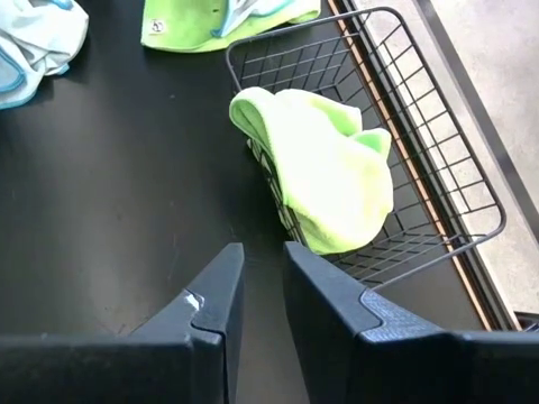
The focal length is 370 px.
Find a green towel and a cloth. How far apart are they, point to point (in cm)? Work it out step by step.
Green towel: pixel (329, 155), depth ≈ 37.2 cm
Cloth: pixel (25, 34), depth ≈ 42.8 cm
Gap across the image ≈ 37.6 cm
Depth gap = 42.8 - 37.2 = 5.6 cm
Straight-line distance = √(gap across the image² + depth gap²) = √(37.6² + 5.6²) = 38.0 cm
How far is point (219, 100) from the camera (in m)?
0.495
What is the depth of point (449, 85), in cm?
166.6
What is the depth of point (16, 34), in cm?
42.5
